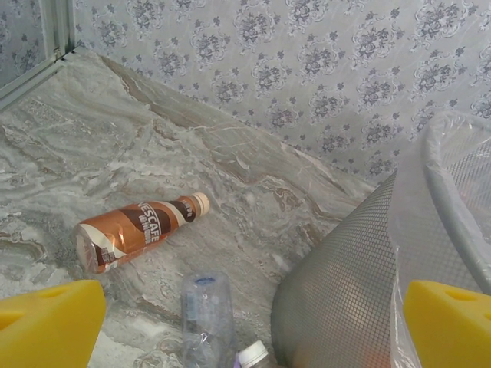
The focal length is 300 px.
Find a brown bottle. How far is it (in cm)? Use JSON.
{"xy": [138, 229], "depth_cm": 32.3}
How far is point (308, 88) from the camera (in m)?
0.53
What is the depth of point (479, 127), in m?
0.28
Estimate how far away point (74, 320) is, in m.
0.08
